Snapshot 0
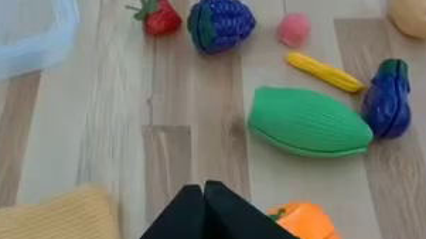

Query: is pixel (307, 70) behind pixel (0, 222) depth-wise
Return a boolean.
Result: true
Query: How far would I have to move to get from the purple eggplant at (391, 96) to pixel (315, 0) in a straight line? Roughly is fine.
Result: approx. 14 cm
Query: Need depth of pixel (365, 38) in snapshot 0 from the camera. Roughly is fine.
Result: approx. 43 cm
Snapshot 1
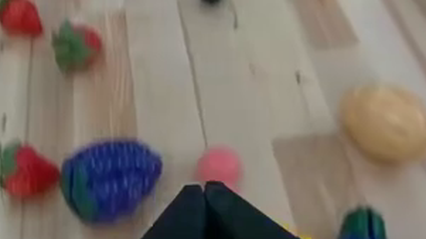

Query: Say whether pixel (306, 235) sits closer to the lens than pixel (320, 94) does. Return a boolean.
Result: true
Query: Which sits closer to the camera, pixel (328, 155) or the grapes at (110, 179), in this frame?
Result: the grapes at (110, 179)
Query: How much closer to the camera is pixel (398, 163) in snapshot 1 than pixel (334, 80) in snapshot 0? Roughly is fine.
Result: 9 cm
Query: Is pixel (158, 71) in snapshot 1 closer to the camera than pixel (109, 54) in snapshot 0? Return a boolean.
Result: true
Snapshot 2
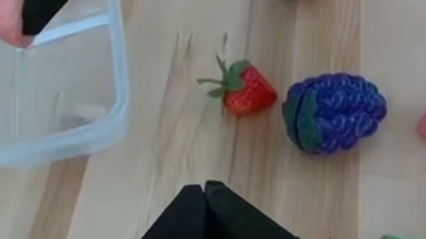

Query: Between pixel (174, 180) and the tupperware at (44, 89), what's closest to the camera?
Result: pixel (174, 180)
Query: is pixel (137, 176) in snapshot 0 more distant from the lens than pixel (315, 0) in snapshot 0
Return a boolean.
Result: false
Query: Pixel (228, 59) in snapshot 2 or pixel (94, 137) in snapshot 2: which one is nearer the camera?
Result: pixel (94, 137) in snapshot 2
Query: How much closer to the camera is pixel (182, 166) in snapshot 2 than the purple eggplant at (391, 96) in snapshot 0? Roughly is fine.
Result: 6 cm
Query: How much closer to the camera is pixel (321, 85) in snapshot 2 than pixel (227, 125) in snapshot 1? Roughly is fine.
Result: 5 cm
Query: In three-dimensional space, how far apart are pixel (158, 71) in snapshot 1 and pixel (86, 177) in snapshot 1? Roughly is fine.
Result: approx. 13 cm
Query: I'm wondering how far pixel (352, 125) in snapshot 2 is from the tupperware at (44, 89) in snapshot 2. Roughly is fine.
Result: approx. 22 cm
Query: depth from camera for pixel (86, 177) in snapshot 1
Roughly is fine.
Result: approx. 24 cm
